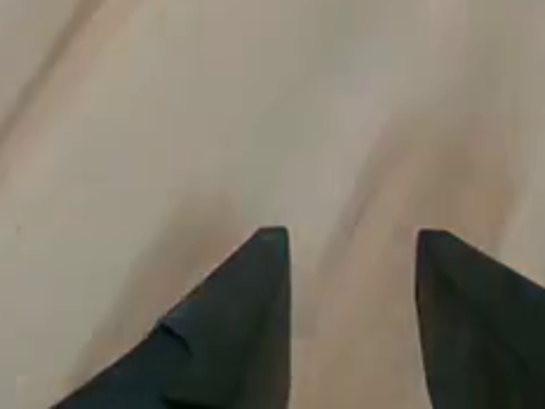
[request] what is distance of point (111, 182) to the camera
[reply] about 22.0 centimeters
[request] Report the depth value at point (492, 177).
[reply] about 22.0 centimeters
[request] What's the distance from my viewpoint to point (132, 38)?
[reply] about 24.0 centimeters
